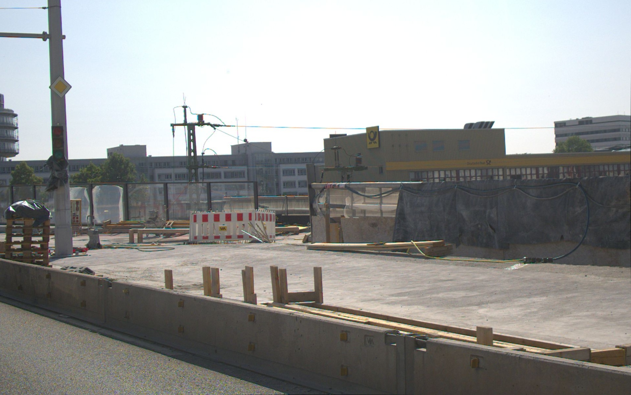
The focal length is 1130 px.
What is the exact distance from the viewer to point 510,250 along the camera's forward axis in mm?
21383

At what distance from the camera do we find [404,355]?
24.4 feet

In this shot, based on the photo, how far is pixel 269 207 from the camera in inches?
1788

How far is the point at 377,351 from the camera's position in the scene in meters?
7.79

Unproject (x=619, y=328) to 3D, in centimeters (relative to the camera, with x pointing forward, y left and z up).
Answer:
(1197, -326, -142)

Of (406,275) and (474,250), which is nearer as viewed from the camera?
(406,275)

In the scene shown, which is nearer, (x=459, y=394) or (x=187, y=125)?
(x=459, y=394)

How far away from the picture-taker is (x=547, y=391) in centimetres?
625

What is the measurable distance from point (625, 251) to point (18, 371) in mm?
11933

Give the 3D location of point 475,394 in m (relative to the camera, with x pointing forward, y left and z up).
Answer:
(6.78, -0.98, -1.20)

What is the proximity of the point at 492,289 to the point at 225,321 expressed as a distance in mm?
6686

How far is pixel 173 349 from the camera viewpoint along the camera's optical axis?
10.8 meters

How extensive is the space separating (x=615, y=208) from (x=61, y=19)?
14921mm

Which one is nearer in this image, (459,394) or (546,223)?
(459,394)

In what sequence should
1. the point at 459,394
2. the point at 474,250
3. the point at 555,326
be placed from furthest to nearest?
1. the point at 474,250
2. the point at 555,326
3. the point at 459,394

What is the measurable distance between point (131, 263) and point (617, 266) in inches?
415

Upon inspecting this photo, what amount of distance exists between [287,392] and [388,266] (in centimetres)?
1156

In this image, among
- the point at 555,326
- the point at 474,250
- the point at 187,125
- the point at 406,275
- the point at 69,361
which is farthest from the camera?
the point at 187,125

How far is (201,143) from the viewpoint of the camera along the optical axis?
60.8 metres

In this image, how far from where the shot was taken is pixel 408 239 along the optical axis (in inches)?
952

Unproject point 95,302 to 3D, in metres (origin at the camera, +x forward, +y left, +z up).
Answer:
(13.18, 2.55, -1.27)

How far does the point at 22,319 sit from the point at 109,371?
4493mm

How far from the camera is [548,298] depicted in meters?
14.5
